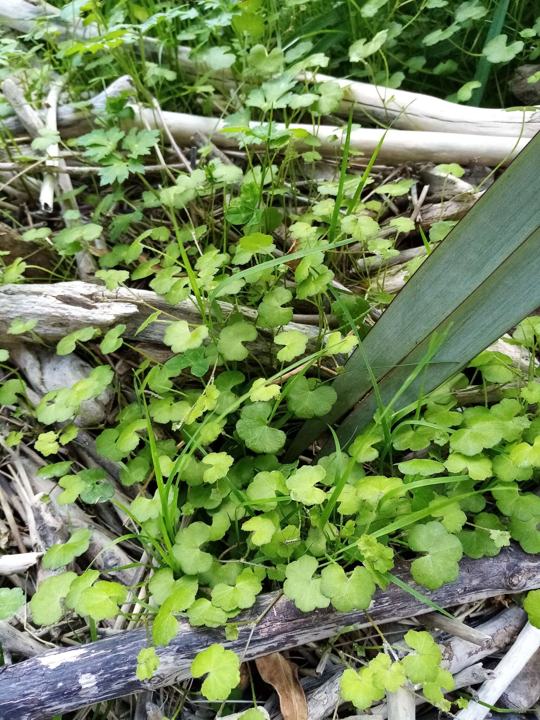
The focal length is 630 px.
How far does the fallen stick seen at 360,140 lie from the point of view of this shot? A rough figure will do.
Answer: 78 centimetres from the camera.
